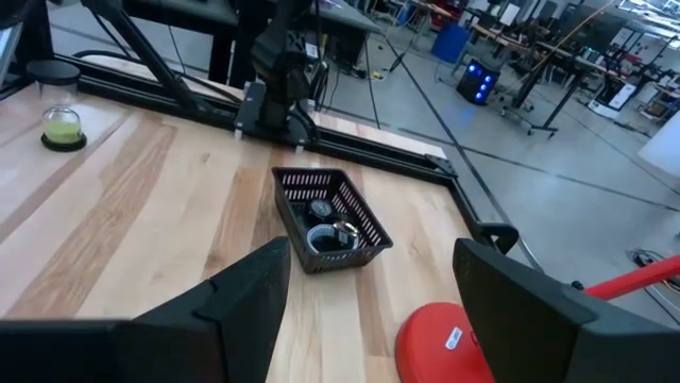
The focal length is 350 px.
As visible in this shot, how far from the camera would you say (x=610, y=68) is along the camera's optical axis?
4.961 metres

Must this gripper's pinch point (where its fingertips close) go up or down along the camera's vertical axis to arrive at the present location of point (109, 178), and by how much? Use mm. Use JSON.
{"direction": "up", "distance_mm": 37}

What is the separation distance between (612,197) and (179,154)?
4.410m

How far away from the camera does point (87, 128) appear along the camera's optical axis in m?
0.479

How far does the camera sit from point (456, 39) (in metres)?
5.429

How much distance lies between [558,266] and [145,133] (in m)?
2.516

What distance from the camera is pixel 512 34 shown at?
477.1cm

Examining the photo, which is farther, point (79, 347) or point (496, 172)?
point (496, 172)

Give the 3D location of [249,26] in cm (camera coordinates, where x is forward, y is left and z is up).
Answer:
(94.0, 24.7, 45.4)

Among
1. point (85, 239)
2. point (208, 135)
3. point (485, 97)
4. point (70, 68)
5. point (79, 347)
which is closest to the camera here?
point (79, 347)

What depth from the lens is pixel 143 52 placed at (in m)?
0.516

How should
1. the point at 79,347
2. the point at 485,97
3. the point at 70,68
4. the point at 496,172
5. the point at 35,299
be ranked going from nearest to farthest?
1. the point at 79,347
2. the point at 35,299
3. the point at 70,68
4. the point at 496,172
5. the point at 485,97

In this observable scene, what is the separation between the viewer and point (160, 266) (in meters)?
0.354

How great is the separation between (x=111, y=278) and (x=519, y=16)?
222.10 inches

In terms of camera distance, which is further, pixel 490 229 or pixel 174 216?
pixel 490 229

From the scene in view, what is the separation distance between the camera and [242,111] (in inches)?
24.10

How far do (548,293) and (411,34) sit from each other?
644.4 cm

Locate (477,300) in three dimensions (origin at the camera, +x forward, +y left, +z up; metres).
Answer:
(0.092, -0.036, -0.028)

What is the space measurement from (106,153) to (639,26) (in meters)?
6.202

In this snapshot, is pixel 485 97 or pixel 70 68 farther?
pixel 485 97

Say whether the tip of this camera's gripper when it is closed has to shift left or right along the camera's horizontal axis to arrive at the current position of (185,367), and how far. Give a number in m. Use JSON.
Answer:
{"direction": "left", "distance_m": 0.033}

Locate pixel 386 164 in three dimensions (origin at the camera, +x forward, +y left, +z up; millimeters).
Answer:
(663, -88, 54)

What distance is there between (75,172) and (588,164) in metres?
5.139

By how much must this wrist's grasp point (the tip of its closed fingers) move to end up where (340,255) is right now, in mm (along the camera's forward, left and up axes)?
(287, 10, -53)

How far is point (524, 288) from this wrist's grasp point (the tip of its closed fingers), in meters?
0.046

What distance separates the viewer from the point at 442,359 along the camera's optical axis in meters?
0.347

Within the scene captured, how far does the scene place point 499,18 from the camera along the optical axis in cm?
484.5
